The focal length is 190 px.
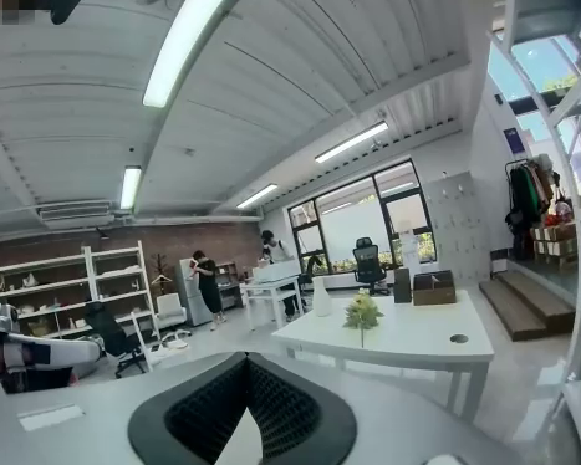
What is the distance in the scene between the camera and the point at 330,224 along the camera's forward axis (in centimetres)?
505.9

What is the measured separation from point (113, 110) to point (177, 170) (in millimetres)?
1504

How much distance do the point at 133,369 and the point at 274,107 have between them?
3853 millimetres

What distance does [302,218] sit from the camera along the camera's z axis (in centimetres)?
550.6

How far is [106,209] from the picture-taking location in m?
2.445

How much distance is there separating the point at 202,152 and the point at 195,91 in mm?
1061

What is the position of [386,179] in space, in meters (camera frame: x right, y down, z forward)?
(2.146, -1.192, 4.143)

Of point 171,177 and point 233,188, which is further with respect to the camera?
point 233,188

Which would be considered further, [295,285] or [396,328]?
[295,285]

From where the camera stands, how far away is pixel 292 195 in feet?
17.346

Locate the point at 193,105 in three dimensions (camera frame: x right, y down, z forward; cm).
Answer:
(-94.3, -139.2, 165.6)

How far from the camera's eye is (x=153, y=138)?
67.52 inches

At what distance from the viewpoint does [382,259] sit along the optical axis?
166.54 inches

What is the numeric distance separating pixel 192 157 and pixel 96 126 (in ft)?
4.522

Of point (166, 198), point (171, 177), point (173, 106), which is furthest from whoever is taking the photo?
point (166, 198)

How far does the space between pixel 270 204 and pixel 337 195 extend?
2029 millimetres

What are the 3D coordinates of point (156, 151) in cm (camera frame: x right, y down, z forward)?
(-149.4, -101.0, 177.6)

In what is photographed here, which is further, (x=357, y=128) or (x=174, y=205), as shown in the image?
(x=174, y=205)

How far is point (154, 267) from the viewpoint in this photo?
3.335 m

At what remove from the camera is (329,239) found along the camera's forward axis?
5095 millimetres

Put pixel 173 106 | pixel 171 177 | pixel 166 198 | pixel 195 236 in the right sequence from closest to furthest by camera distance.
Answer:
pixel 173 106
pixel 171 177
pixel 166 198
pixel 195 236

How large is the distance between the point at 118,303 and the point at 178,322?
136.6 centimetres

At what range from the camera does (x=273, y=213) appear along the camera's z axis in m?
5.842
